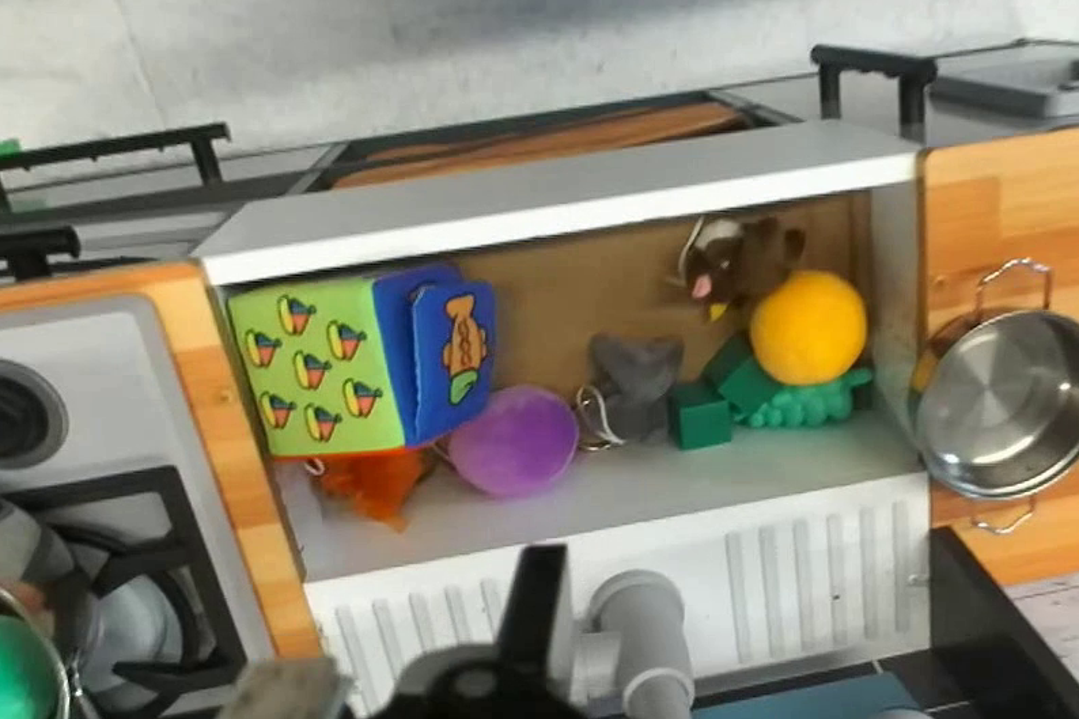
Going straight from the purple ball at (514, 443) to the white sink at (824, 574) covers 17.9 centimetres.
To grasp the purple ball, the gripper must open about 6.8 centimetres.
